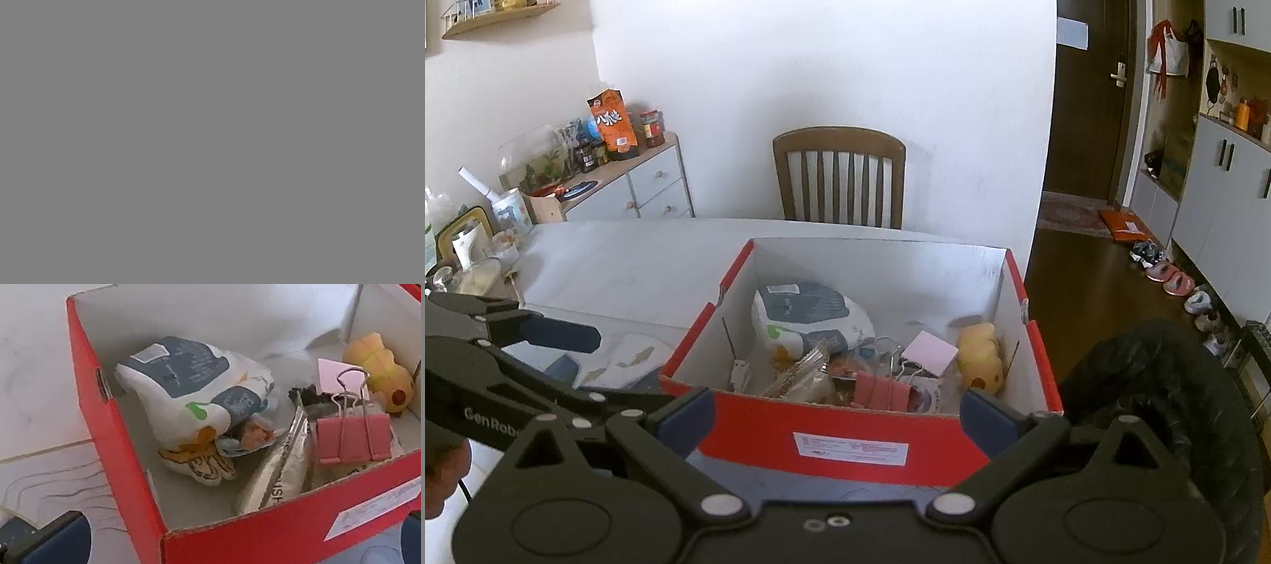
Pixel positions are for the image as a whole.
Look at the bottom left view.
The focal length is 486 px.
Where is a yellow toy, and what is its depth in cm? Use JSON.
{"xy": [382, 370], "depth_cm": 40.1}
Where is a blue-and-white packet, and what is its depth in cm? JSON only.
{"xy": [194, 383], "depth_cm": 34.2}
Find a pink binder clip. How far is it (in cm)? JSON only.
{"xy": [352, 432], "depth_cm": 32.3}
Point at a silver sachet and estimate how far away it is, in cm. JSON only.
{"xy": [281, 470], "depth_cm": 27.7}
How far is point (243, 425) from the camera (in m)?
0.359
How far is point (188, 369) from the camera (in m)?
0.345
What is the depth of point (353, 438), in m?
0.323
